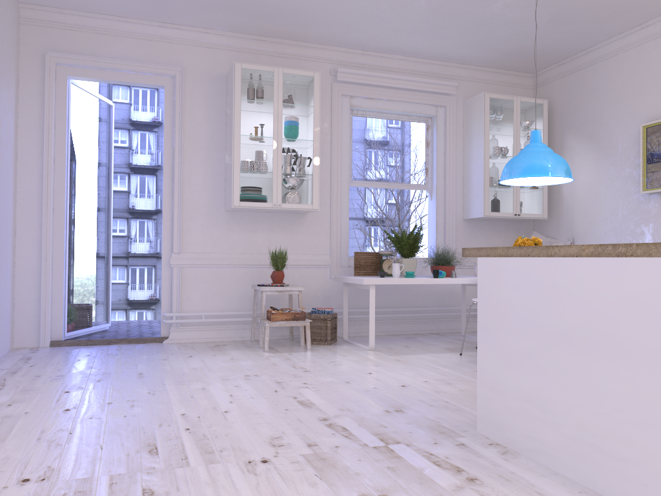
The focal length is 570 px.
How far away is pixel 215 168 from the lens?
17.9 ft

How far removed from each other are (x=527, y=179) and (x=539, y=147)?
0.44 metres

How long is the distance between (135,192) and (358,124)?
3.92m

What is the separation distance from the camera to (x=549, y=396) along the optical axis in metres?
2.17

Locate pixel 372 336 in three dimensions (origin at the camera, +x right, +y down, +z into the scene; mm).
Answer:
(362, 755, 4902)

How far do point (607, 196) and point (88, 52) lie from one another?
5.05m

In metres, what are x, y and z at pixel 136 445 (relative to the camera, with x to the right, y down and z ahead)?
(-0.81, 0.82, 2.38)

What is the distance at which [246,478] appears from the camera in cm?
203

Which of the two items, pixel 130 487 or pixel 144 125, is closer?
pixel 130 487

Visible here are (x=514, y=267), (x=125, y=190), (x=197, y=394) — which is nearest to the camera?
(x=514, y=267)

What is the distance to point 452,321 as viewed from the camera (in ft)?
20.5

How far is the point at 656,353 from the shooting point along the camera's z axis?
1.73m

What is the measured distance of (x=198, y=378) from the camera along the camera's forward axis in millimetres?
3728

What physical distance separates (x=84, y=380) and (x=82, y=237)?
2.28 meters

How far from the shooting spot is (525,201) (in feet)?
20.1

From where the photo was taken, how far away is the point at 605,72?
566 centimetres

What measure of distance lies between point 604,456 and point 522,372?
1.54 ft

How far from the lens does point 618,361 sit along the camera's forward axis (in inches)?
73.4

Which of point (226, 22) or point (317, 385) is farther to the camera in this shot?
point (226, 22)

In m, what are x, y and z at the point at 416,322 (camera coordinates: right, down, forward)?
(0.91, 0.80, 6.11)

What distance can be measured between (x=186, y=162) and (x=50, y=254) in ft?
4.70

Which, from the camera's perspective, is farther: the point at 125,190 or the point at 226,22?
the point at 125,190

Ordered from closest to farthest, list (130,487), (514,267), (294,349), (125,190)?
(130,487) → (514,267) → (294,349) → (125,190)
